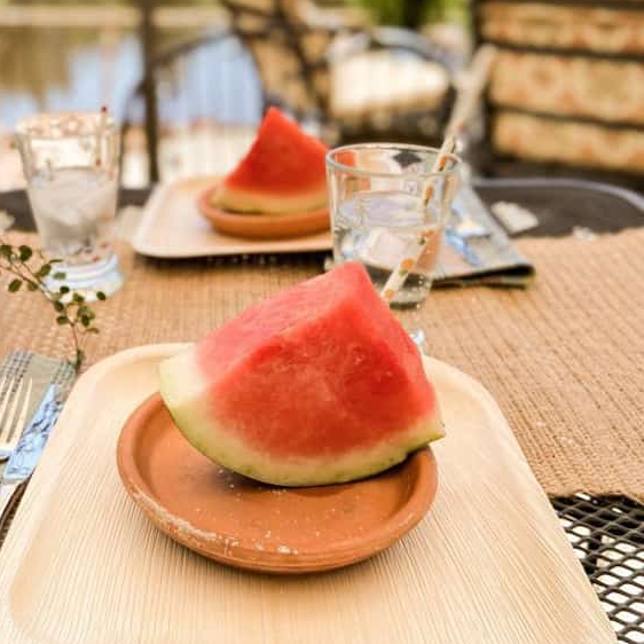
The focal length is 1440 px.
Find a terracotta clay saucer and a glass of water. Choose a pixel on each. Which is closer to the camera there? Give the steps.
Terracotta clay saucer: at (264, 508), depth: about 60.8 cm
Glass of water: at (75, 195), depth: about 90.5 cm
Depths: 60.8 < 90.5
Closer: terracotta clay saucer
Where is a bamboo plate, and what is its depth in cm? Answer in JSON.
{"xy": [301, 625], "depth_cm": 55.4}
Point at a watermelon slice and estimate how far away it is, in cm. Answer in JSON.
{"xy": [306, 386], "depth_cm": 63.8}
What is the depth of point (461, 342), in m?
0.830
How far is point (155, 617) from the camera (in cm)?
55.9
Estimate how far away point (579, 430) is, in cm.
72.5
